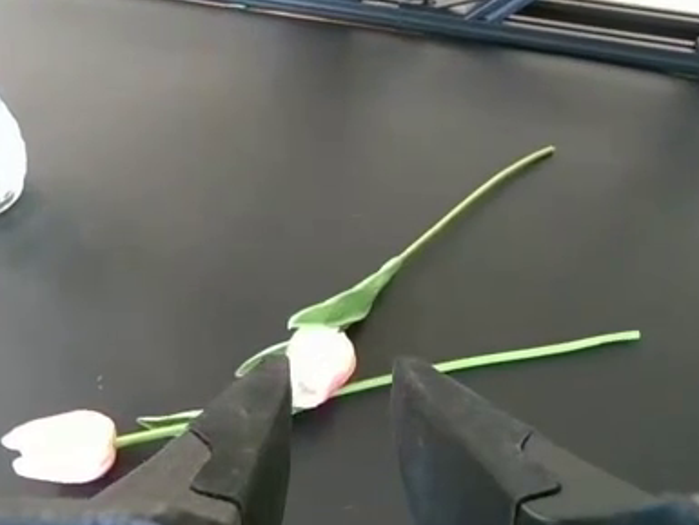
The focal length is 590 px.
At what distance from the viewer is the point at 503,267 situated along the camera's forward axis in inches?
14.67

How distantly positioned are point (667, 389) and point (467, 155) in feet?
0.655

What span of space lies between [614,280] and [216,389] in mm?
248

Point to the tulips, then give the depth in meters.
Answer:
(318,362), 0.282 meters

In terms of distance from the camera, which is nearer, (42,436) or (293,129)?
(42,436)

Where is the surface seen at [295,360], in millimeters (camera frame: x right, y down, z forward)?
(-27, 48, 284)

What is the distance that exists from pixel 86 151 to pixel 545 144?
1.097 ft

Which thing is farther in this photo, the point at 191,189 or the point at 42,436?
the point at 191,189

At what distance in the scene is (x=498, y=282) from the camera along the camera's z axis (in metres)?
0.365

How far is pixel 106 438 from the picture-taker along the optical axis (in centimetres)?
26.1

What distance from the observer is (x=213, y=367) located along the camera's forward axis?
1.021 feet

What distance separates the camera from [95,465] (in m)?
0.256

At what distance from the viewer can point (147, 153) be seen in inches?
16.19

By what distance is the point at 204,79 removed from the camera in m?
0.469

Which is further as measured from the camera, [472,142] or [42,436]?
[472,142]

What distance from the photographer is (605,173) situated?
1.429ft

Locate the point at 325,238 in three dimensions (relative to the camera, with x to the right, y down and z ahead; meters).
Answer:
(-0.016, -0.015, 0.375)

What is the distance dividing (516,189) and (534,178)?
1.9cm
